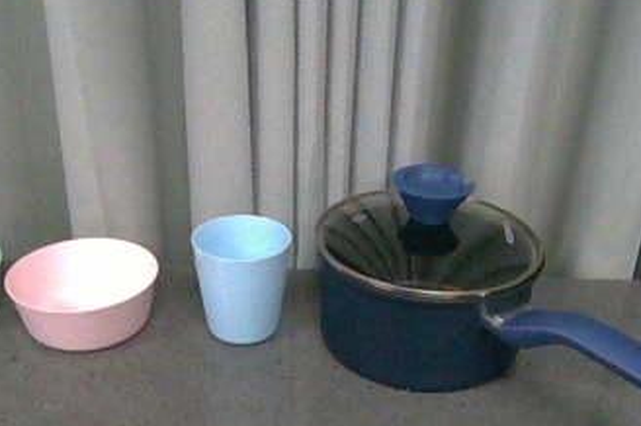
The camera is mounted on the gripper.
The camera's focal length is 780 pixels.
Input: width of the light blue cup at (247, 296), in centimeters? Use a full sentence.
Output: Edge to edge, the light blue cup at (247, 296) spans 6.4 cm.
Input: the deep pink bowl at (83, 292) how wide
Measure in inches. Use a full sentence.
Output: The width across the deep pink bowl at (83, 292) works out to 4.4 in.
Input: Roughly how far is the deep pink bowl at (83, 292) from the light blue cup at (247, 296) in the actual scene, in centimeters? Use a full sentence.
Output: The Euclidean distance from the deep pink bowl at (83, 292) to the light blue cup at (247, 296) measures 15.9 cm.
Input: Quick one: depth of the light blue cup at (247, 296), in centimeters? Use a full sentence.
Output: From where the picture was taken, the light blue cup at (247, 296) is about 58.1 cm away.
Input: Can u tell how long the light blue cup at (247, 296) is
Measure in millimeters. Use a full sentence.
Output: The real-world length of the light blue cup at (247, 296) comes to approximately 105 mm.
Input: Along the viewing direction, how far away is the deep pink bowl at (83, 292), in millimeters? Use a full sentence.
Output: The z-distance from the camera to the deep pink bowl at (83, 292) is 652 mm.
